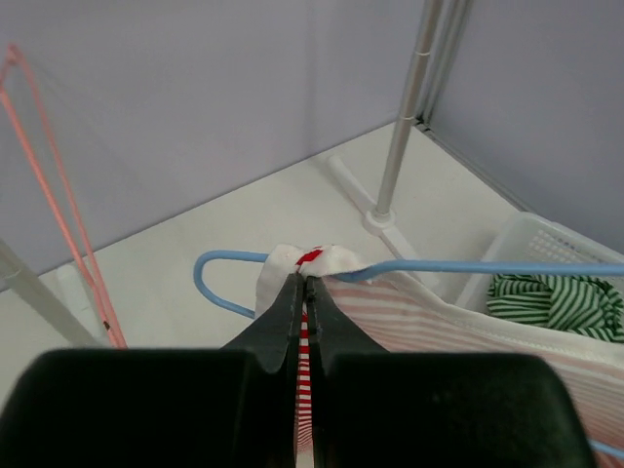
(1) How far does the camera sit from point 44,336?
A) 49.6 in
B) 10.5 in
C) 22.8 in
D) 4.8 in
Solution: C
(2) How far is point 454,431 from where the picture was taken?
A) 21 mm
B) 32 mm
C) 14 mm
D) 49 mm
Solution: B
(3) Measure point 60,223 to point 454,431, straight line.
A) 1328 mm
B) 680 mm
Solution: B
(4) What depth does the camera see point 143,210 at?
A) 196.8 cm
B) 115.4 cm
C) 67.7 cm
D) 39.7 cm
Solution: C
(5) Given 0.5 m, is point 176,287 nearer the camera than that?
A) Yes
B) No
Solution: B
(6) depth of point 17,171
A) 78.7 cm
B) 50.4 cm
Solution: B
